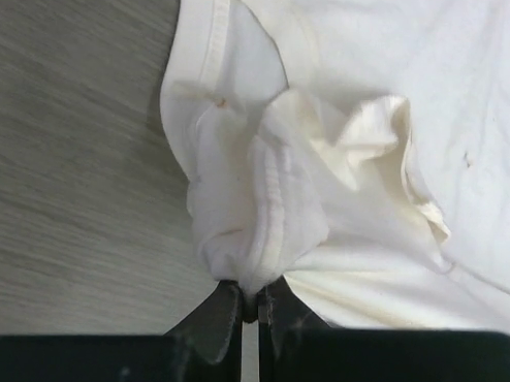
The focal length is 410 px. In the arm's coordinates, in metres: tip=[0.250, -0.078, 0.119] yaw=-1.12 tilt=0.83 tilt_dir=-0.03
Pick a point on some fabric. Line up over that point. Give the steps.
Fabric: at (378, 128)
Where the gripper would land: (175, 223)
Error right in the image ≈ 0.131 m
Error up in the image ≈ 0.058 m
Image right, in the arm's axes = (cos(yaw), sin(yaw)) = (cos(-1.12), sin(-1.12)) = (0.436, -0.900)
Image up, in the arm's axes = (-sin(yaw), cos(yaw)) = (0.900, 0.436)
Move = error right × image right + error up × image up = 0.131 × (0.436, -0.900) + 0.058 × (0.900, 0.436) = (0.109, -0.093) m
Goal = tip + move = (0.250, -0.078) + (0.109, -0.093) = (0.359, -0.171) m
Length of the move = √(0.109² + (-0.093)²) = 0.143 m
Lined up before moving (within 0.02 m)? 0.143 ≥ 0.02, so no
